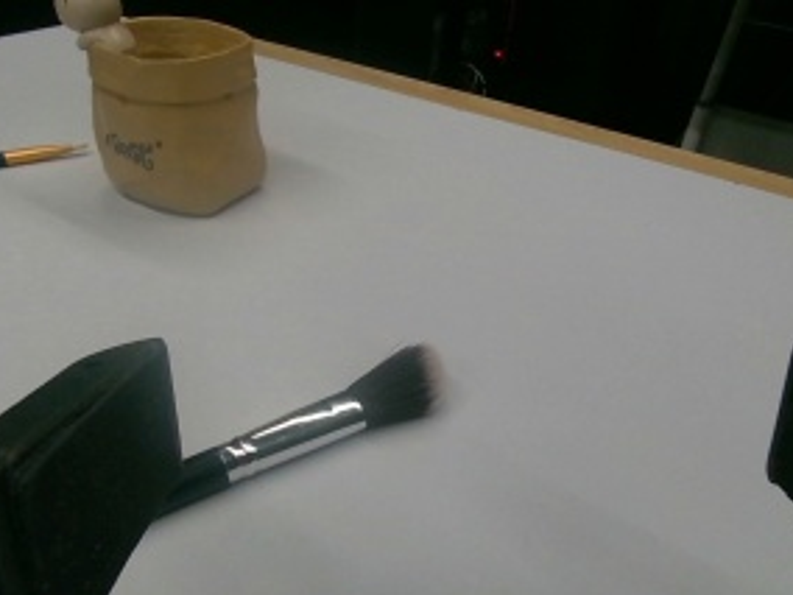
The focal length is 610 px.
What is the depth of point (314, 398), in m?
0.214
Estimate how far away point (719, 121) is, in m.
1.514
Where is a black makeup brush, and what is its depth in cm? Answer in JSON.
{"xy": [392, 398], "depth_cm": 20.0}
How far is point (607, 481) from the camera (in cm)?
19.3
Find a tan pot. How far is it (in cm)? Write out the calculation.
Position in the image: (177, 138)
Edges: (93, 125), (254, 107)
Span in pixels = sqrt((254 - 93)^2 + (125 - 107)^2) = 162 px
True span: about 7.9 cm
Distance = focal length * true span / span in pixels = 610 * 7.9 / 162 = 29.7 cm
